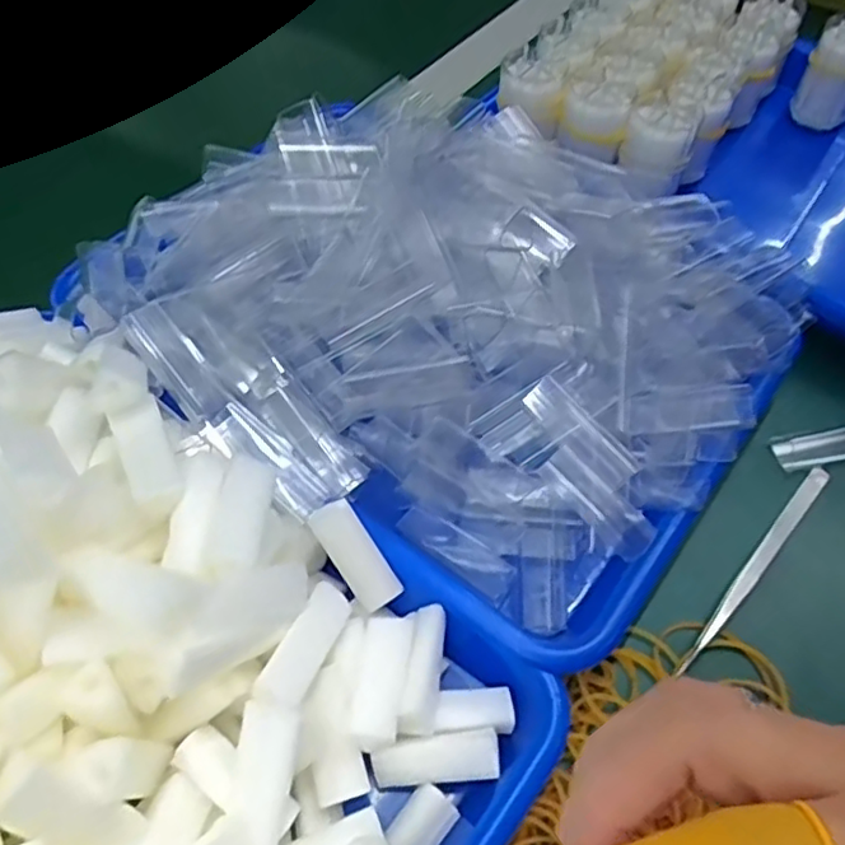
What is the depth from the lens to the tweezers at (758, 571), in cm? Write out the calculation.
Opposite edges: (823, 469), (679, 676)
Actual span parallel to the image plane ≈ 11.6 cm
Apparent span = √((823 − 679)² + (676 − 469)²) = 252 px
Focal length ≈ 740 px
Depth = focal length × actual span ÷ apparent span = 740 × 11.6 ÷ 252 = 34.1 cm
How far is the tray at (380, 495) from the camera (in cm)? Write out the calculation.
Opposite edges: (47, 299), (785, 111)
Actual span parallel to the image plane ≈ 38.0 cm
Apparent span = √((785 − 47)² + (299 − 111)²) = 762 px
Depth = focal length × actual span ÷ apparent span = 740 × 38.0 ÷ 762 = 36.9 cm
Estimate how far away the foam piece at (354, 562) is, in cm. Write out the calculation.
Opposite edges: (323, 506), (387, 604)
Actual span parallel to the image plane ≈ 4.7 cm
Apparent span = √((387 − 323)² + (604 − 506)²) = 117 px
Depth = focal length × actual span ÷ apparent span = 740 × 4.7 ÷ 117 = 29.7 cm
